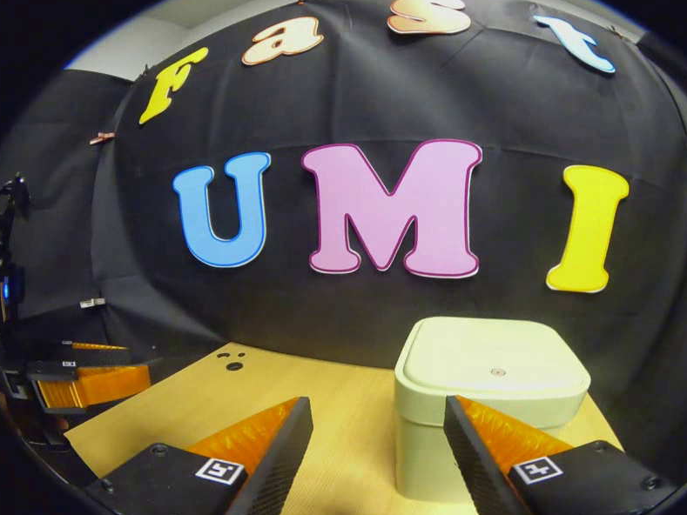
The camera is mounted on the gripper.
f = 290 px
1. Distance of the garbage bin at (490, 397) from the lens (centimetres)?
About 18.2 centimetres.
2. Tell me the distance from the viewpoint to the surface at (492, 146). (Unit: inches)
About 16.6 inches.
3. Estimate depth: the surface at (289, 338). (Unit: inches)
About 30.5 inches.
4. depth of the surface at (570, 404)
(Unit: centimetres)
About 15.1 centimetres.
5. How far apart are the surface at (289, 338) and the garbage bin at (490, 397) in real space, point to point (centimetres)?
About 66.9 centimetres.
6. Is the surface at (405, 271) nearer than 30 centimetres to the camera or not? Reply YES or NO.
NO.
